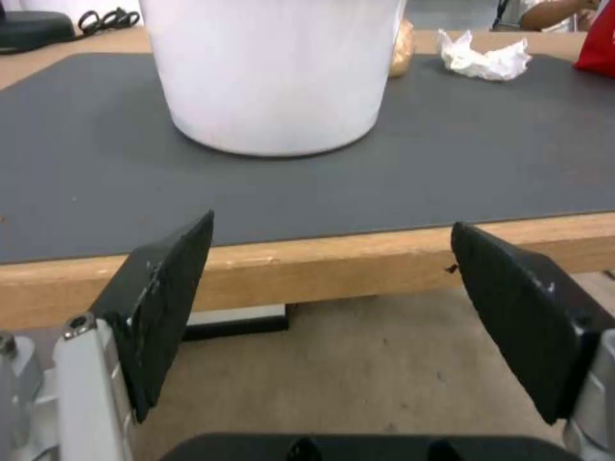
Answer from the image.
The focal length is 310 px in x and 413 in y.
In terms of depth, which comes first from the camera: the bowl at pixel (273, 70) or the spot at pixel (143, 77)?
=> bowl at pixel (273, 70)
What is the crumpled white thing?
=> It looks like a crumpled piece of tissue or thin plastic.
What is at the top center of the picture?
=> The lower part of a white container
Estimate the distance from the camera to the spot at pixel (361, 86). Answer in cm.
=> 23
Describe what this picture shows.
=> A gripper with two dark fingers is in front of a wood-edged table with a dark gray surface, which holds a large white container, a crumpled white item and a few other things.
